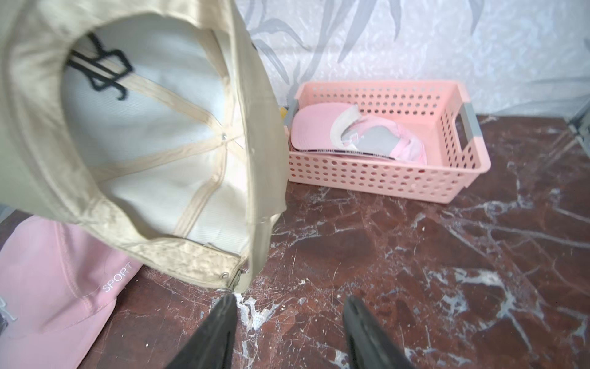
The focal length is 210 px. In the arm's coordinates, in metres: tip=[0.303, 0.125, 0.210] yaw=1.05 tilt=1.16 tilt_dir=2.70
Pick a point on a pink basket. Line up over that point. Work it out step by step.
Pink basket: at (383, 86)
Going straight down, the gripper lands at: (318, 345)
Gap right in the image ≈ 0.165 m
Gap up in the image ≈ 0.388 m
Image right, in the arm's axes = (cos(yaw), sin(yaw)) = (cos(1.05), sin(1.05)) = (0.498, 0.867)
Image up, in the arm's axes = (-sin(yaw), cos(yaw)) = (-0.867, 0.498)
Move = gap right × image right + gap up × image up = 0.165 × (0.498, 0.867) + 0.388 × (-0.867, 0.498) = (-0.254, 0.336) m
New position = tip + move = (0.303, 0.125) + (-0.254, 0.336) = (0.049, 0.461) m
Length of the move = √((-0.254)² + 0.336²) = 0.421 m
Lined up already (within 0.02 m)? 0.421 ≥ 0.02, so no
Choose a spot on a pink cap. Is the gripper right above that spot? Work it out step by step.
Pink cap: at (48, 287)
Going straight down, the gripper lands at: (318, 345)
Gap right in the image ≈ -0.328 m
Gap up in the image ≈ 0.048 m
Image right, in the arm's axes = (cos(yaw), sin(yaw)) = (cos(1.05), sin(1.05)) = (0.498, 0.867)
Image up, in the arm's axes = (-sin(yaw), cos(yaw)) = (-0.867, 0.498)
Move = gap right × image right + gap up × image up = -0.328 × (0.498, 0.867) + 0.048 × (-0.867, 0.498) = (-0.205, -0.260) m
New position = tip + move = (0.303, 0.125) + (-0.205, -0.260) = (0.098, -0.135) m
Length of the move = √((-0.205)² + (-0.260)²) = 0.331 m
Lined up (within 0.02 m)? 0.331 ≥ 0.02, so no
